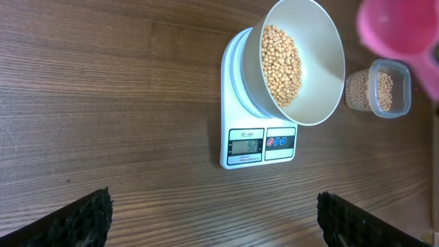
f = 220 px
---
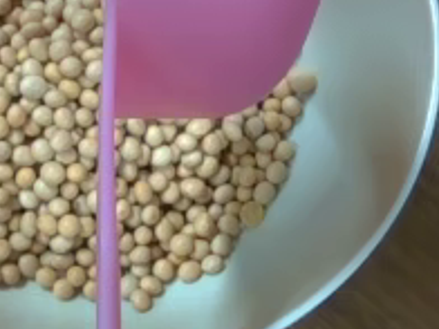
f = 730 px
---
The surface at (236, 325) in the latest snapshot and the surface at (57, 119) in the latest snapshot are eighty-one millimetres apart.
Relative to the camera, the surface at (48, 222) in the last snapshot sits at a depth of two hundred eleven millimetres.
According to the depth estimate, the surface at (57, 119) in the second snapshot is two hundred ten millimetres from the camera.
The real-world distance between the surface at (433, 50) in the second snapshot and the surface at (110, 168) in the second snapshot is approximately one hundred nine millimetres.
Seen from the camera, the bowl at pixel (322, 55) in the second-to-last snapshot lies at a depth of three hundred forty-five millimetres.
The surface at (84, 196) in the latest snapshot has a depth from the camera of two hundred fifteen millimetres.
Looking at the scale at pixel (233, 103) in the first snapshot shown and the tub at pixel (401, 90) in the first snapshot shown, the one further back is the tub.
